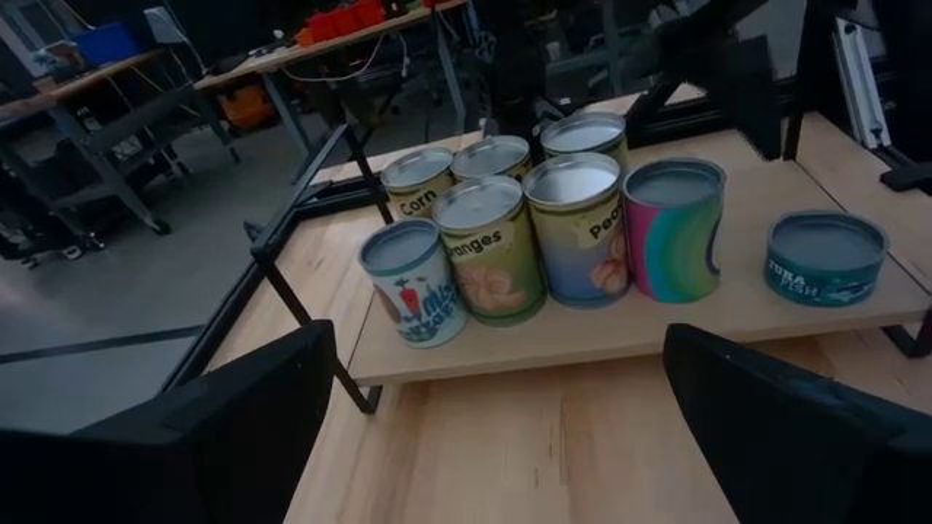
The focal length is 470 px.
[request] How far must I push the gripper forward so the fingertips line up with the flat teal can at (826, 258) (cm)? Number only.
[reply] 19.1
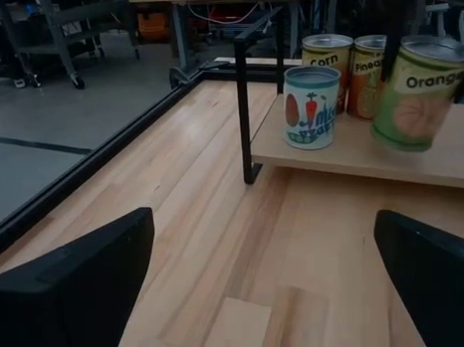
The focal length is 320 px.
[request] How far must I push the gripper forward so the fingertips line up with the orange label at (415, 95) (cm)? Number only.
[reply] 20.5
